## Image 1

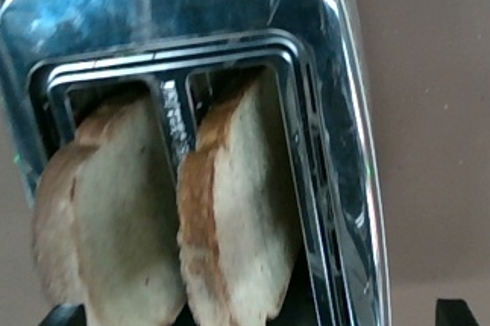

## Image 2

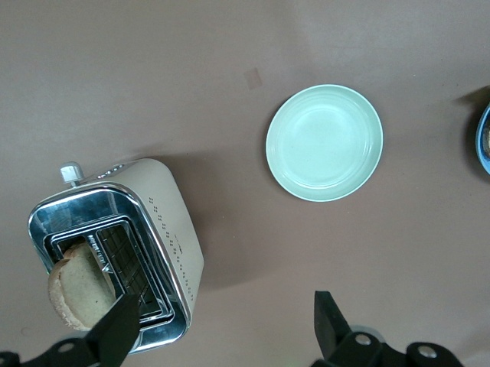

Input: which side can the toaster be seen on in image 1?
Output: Right
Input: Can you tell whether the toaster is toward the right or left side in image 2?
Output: Left
